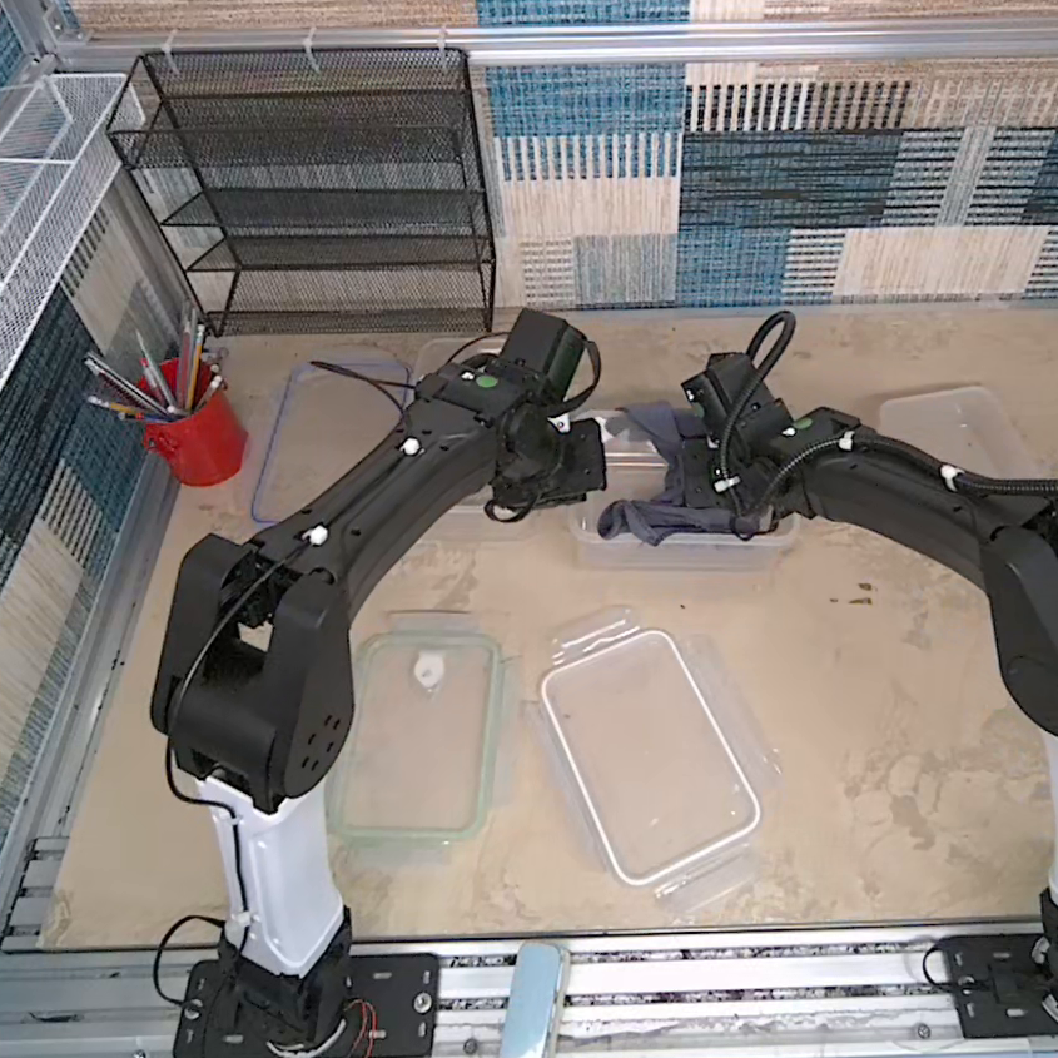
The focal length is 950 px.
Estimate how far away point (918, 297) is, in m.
1.260
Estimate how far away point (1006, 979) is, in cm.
75.1
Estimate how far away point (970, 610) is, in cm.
96.4
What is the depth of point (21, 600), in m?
0.903
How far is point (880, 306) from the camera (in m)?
1.262
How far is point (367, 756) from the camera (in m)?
0.871
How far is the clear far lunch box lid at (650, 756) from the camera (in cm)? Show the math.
Edges: (602, 868), (697, 643)
True size: about 22.1 cm
Size in the image = sqrt((697 - 602)^2 + (868 - 643)^2) = 244 px
Depth = focal length * true size / size in the image = 950 * 22.1 / 244 = 86.0 cm
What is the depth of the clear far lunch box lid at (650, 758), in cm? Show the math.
Edges: (536, 710), (764, 806)
True size: about 22.3 cm
Size in the image = sqrt((764 - 536)^2 + (806 - 710)^2) = 247 px
Depth = focal length * true size / size in the image = 950 * 22.3 / 247 = 85.8 cm
